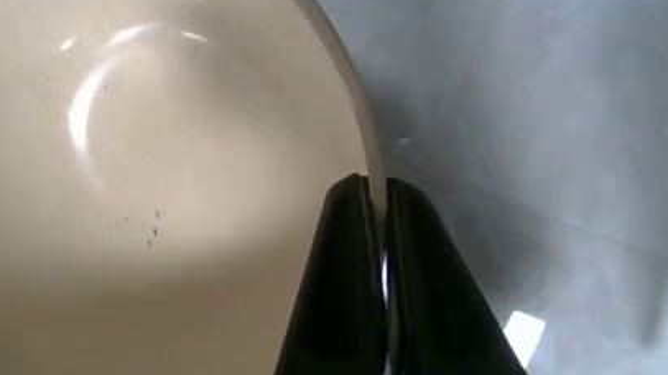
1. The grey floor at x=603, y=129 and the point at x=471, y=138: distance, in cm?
Around 14.2 centimeters.
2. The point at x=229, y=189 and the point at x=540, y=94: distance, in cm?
Around 50.0 centimeters.
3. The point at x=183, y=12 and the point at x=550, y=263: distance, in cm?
Around 56.4 centimeters.
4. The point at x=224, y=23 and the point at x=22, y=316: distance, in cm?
Around 11.6 centimeters.
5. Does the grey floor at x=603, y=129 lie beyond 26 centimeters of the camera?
Yes
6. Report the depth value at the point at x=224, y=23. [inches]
I'd say 6.9 inches.
